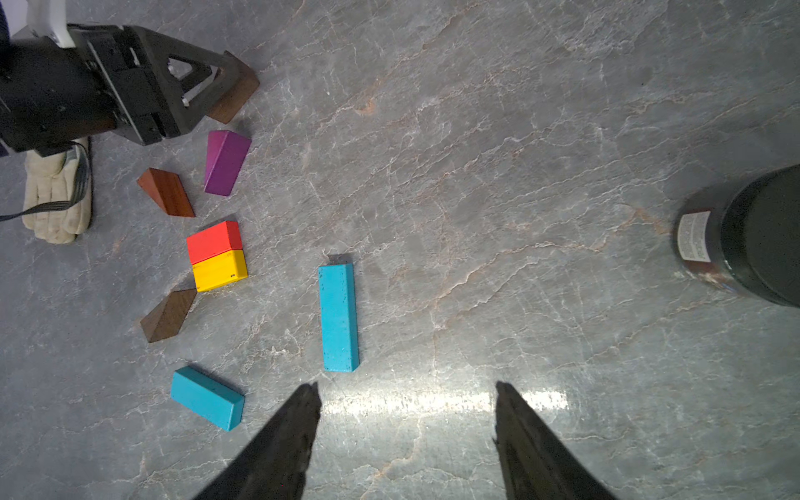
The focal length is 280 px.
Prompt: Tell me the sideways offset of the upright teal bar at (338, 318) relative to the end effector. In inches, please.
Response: 2.3 inches left

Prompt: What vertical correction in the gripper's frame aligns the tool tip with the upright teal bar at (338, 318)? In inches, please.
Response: 3.2 inches down

